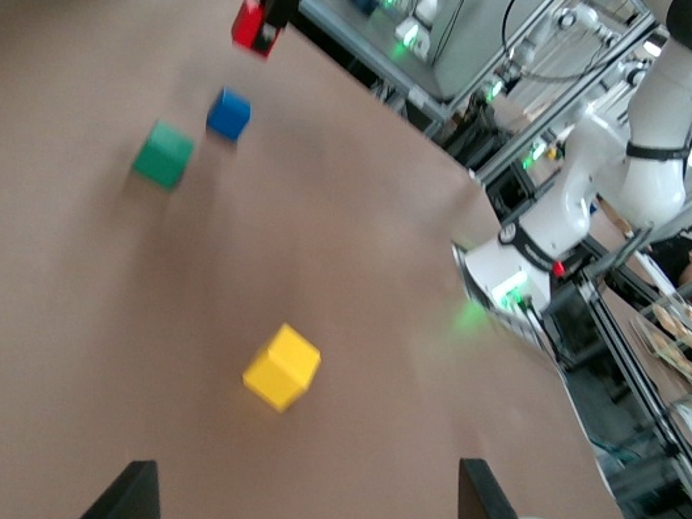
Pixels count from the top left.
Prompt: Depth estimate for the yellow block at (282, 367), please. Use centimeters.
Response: I'd say 47.7 cm.

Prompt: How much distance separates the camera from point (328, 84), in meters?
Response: That's 1.355 m.

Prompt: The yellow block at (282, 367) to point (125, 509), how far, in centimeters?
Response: approx 35.5 cm

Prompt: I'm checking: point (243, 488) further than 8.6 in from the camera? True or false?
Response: True.

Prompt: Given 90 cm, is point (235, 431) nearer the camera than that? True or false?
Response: True.

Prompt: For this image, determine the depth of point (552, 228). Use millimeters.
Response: That's 1018 mm.

